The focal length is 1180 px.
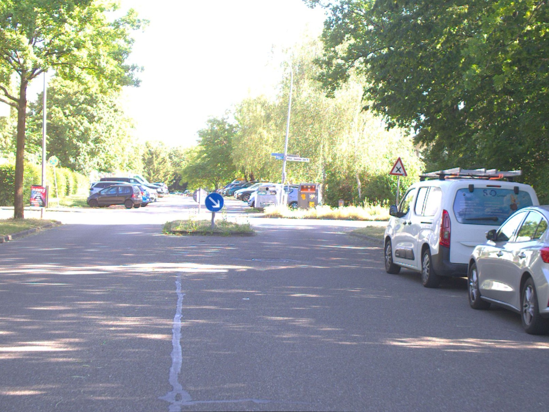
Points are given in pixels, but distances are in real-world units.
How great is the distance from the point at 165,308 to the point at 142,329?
2099 mm

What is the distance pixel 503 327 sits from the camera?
45.7 feet

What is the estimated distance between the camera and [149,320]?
44.1 feet

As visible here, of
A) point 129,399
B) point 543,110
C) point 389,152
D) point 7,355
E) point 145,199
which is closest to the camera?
point 129,399

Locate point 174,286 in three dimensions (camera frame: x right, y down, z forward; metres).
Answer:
(-1.54, 1.23, 18.06)

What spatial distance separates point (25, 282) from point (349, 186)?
184 feet

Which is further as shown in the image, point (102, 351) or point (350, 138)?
point (350, 138)

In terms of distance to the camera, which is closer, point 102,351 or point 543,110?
point 102,351

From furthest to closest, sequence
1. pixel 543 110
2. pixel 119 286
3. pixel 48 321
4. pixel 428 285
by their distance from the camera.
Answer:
pixel 543 110
pixel 428 285
pixel 119 286
pixel 48 321

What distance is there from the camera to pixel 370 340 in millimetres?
12090

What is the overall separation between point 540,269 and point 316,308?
3.31m

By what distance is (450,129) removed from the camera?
1231 inches

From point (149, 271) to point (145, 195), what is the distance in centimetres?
5199

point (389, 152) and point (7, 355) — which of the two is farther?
point (389, 152)

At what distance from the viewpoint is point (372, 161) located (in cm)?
6779

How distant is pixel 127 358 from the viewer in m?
10.5

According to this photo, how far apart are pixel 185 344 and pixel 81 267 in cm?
1108

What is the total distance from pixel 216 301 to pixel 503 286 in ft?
12.4

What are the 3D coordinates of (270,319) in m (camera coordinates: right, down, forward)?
(-0.05, 1.32, 13.76)

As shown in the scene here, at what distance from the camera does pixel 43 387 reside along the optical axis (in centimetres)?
901

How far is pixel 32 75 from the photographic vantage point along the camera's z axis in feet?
139

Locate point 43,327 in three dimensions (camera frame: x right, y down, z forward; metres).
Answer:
(-2.52, 1.31, 12.81)

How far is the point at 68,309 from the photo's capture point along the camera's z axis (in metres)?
14.7
